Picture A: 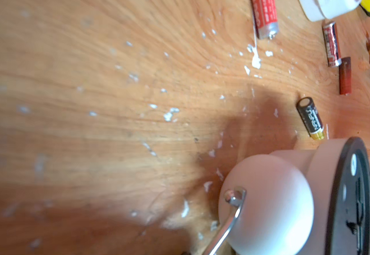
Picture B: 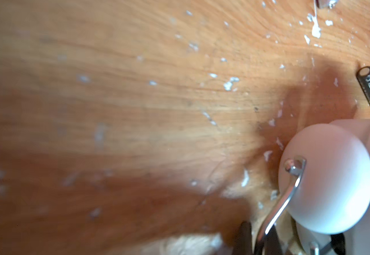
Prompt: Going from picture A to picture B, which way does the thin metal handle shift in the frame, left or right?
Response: right

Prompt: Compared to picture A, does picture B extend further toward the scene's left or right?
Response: left

